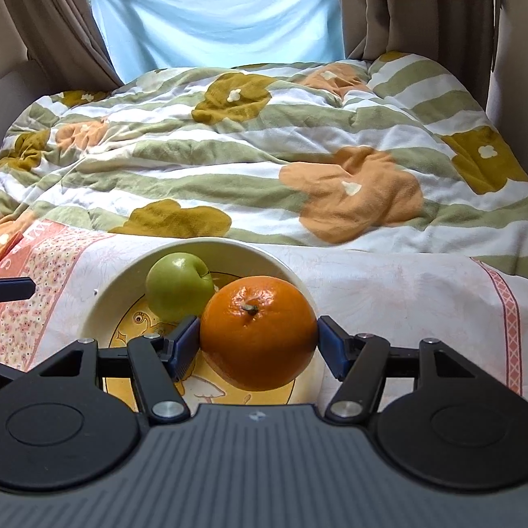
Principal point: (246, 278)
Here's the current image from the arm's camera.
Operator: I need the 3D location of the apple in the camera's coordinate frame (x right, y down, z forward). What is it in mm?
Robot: (-55, 29, 219)
